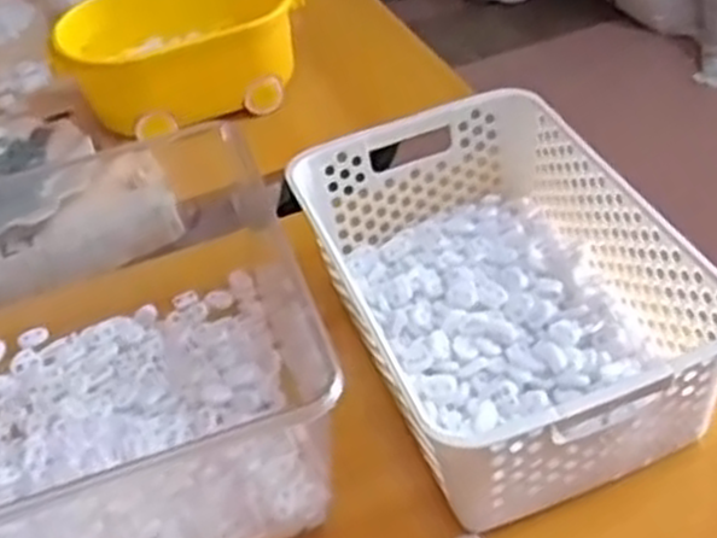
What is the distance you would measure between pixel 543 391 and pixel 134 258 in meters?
0.425

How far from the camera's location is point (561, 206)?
73.9cm

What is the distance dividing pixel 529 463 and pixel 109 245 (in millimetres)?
477

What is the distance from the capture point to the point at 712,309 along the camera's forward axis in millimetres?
581

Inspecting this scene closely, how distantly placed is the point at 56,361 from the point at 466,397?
316 mm

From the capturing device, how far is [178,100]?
0.956 m

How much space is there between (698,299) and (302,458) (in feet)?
0.890

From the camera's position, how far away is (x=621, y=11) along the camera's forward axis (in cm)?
197.2

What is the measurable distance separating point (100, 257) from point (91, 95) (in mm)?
175

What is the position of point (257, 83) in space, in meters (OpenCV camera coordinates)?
(-0.101, -0.187, 0.972)

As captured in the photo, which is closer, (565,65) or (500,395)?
(500,395)

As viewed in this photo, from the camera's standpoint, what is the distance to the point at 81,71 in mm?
934

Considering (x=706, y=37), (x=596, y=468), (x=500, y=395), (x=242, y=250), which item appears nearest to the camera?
(x=596, y=468)

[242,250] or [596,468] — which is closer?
[596,468]

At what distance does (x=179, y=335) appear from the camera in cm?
73.9

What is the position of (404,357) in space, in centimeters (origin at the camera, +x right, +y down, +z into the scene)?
(3.2, 6.0, 66.1)

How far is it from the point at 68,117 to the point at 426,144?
1.336 feet

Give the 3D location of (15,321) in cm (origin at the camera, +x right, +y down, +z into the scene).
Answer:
(-28.2, 4.2, 81.5)

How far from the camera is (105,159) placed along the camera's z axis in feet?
3.118

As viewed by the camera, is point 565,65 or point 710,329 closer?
point 710,329

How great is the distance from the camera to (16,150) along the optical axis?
3.151 ft

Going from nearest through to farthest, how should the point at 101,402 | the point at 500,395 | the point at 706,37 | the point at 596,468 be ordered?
the point at 596,468, the point at 500,395, the point at 101,402, the point at 706,37

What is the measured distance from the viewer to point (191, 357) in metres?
0.720
